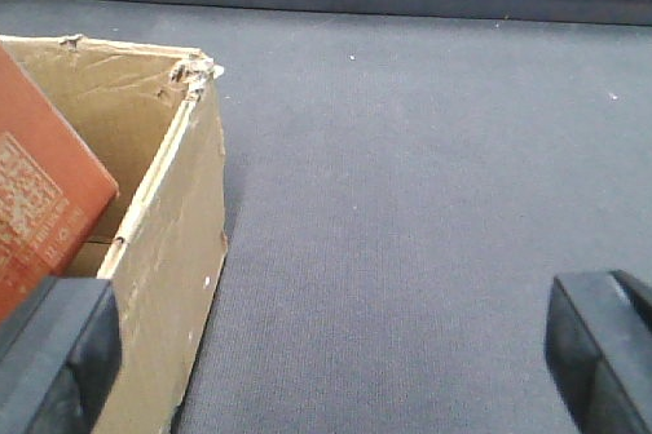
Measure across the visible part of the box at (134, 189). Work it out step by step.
Actual size: about 23.1 cm
Opposite edges: (109, 43), (174, 413)
Apparent size = sqrt((174 - 109)^2 + (413 - 43)^2) = 376 px
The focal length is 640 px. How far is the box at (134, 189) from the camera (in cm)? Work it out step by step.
Depth = focal length * actual size / apparent size = 640 * 23.1 / 376 = 39.3 cm
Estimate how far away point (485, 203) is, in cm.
58.9
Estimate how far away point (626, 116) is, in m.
0.702
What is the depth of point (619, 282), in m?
0.103
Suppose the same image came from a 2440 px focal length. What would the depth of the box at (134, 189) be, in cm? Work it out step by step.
Depth = focal length * actual size / apparent size = 2440 * 23.1 / 376 = 149.9 cm
